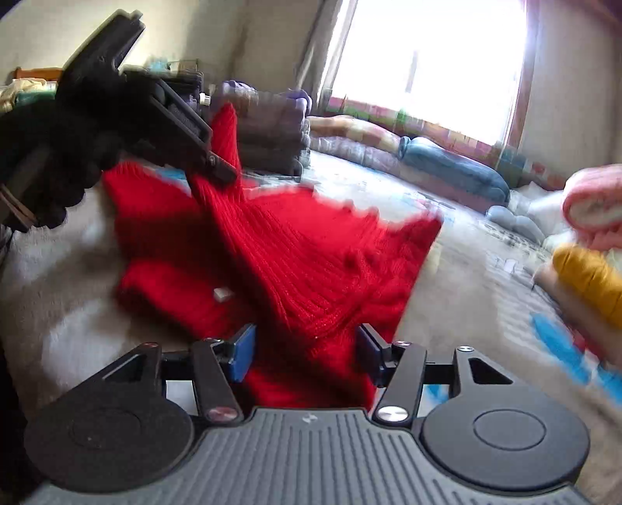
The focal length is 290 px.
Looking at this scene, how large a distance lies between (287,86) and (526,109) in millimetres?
1676

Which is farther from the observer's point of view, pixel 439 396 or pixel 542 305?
pixel 542 305

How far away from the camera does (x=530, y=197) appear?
1.18 metres

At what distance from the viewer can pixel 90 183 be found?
0.16 metres

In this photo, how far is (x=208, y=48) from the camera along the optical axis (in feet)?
5.72

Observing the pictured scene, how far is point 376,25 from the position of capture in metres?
1.52

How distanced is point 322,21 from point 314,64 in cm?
35.8

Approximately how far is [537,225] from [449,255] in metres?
0.98

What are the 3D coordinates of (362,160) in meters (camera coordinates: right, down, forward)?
(0.261, -0.489, 1.320)

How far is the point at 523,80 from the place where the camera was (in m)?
1.16

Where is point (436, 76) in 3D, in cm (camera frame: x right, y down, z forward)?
(85.8, -123.8, 149.8)

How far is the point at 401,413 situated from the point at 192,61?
2.37 metres

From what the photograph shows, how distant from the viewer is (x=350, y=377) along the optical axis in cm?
12.2

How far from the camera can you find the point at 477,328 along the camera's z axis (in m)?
0.23

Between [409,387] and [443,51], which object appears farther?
[443,51]

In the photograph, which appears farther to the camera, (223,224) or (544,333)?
(544,333)

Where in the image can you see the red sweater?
(311,248)

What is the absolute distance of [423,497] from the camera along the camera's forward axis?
0.107 feet
